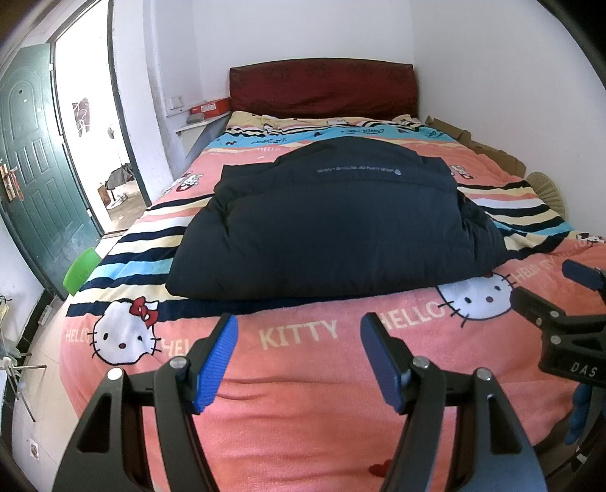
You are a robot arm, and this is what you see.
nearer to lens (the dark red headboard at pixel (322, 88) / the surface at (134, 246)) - The surface at (134, 246).
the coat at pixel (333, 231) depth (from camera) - 10 inches.
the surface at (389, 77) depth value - 49 inches.
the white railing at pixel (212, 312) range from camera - Not in view.
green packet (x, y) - No green packet visible.
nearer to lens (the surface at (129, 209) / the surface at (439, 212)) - The surface at (439, 212).
